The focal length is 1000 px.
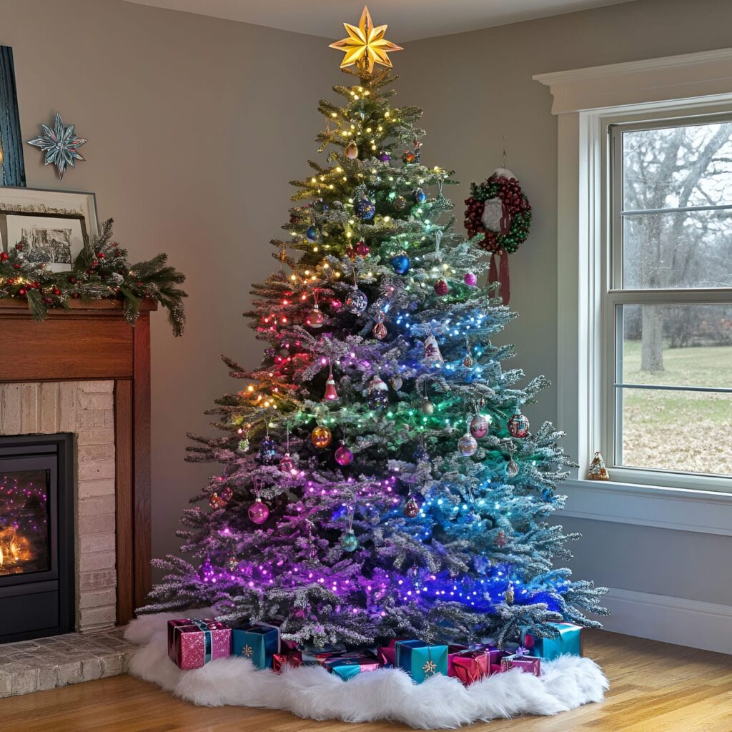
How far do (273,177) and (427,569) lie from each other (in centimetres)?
221

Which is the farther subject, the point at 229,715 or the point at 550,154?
the point at 550,154

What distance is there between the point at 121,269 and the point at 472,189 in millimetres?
1646

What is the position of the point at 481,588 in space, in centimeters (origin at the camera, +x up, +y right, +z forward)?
(-79, 41, 355)

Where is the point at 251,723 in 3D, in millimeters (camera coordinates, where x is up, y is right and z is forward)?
(-1114, -356, 3131)

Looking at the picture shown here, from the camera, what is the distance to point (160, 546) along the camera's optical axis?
14.6 feet

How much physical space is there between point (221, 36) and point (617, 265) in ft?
6.81

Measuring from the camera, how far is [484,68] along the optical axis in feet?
15.2

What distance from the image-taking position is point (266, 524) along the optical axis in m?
3.77

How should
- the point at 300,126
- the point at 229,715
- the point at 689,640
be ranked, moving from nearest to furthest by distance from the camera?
the point at 229,715 < the point at 689,640 < the point at 300,126

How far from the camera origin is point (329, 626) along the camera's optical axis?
337 cm

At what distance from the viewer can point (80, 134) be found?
4203 mm

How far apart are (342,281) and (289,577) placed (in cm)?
107

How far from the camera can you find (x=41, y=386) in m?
3.79

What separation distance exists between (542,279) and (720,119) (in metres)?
0.98

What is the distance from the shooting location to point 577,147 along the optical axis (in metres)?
4.34

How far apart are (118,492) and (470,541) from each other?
4.64ft

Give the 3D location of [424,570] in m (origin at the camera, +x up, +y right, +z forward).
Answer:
(-0.71, 0.20, 3.47)

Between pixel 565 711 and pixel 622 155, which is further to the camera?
pixel 622 155

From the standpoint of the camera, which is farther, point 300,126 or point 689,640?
point 300,126

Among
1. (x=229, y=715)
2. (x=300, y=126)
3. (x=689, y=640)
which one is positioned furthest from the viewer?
(x=300, y=126)

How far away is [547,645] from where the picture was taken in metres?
3.56

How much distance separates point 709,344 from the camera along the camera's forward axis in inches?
162
